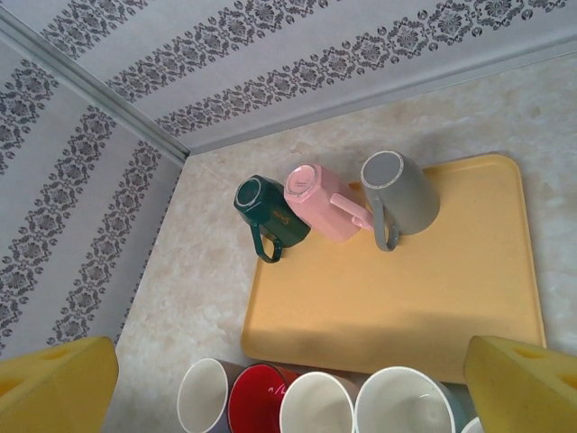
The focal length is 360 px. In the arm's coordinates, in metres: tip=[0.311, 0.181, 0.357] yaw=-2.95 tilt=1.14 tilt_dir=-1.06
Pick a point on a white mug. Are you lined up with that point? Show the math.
White mug: at (319, 400)
Where the gripper would land if lowered straight down: (496, 424)
Offset right in the picture: about -0.158 m
Offset up in the picture: about 0.028 m
Picture right, in the arm's axes = (cos(yaw), sin(yaw)) = (cos(-2.95), sin(-2.95)) = (-0.982, -0.190)
Picture up, in the arm's axes = (-sin(yaw), cos(yaw)) = (0.190, -0.982)
Move = offset right * picture right + offset up * picture up = -0.158 * (-0.982, -0.190) + 0.028 * (0.190, -0.982) = (0.160, 0.003) m
Goal = tip + move = (0.311, 0.181) + (0.160, 0.003) = (0.471, 0.184) m
Length of the move = sqrt(0.160^2 + 0.003^2) = 0.160 m
Lined up (within 0.02 m)? 0.160 >= 0.02, so no
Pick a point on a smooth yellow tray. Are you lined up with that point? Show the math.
Smooth yellow tray: at (347, 306)
Where the gripper would land if lowered straight down: (496, 424)
Offset right in the picture: about -0.137 m
Offset up in the picture: about 0.144 m
Picture right, in the arm's axes = (cos(yaw), sin(yaw)) = (cos(-2.95), sin(-2.95)) = (-0.982, -0.190)
Picture up, in the arm's axes = (-sin(yaw), cos(yaw)) = (0.190, -0.982)
Move = offset right * picture right + offset up * picture up = -0.137 * (-0.982, -0.190) + 0.144 * (0.190, -0.982) = (0.162, -0.115) m
Goal = tip + move = (0.311, 0.181) + (0.162, -0.115) = (0.473, 0.066) m
Length of the move = sqrt(0.162^2 + (-0.115)^2) = 0.199 m
Lined up (within 0.02 m)? 0.199 >= 0.02, so no
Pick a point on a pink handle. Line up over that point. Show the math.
Pink handle: at (361, 216)
Where the gripper would land if lowered straight down: (496, 424)
Offset right in the picture: about -0.078 m
Offset up in the picture: about 0.234 m
Picture right, in the arm's axes = (cos(yaw), sin(yaw)) = (cos(-2.95), sin(-2.95)) = (-0.982, -0.190)
Picture up, in the arm's axes = (-sin(yaw), cos(yaw)) = (0.190, -0.982)
Move = offset right * picture right + offset up * picture up = -0.078 * (-0.982, -0.190) + 0.234 * (0.190, -0.982) = (0.121, -0.215) m
Goal = tip + move = (0.311, 0.181) + (0.121, -0.215) = (0.432, -0.034) m
Length of the move = sqrt(0.121^2 + (-0.215)^2) = 0.247 m
Lined up before the move (within 0.02 m)? 0.247 >= 0.02, so no
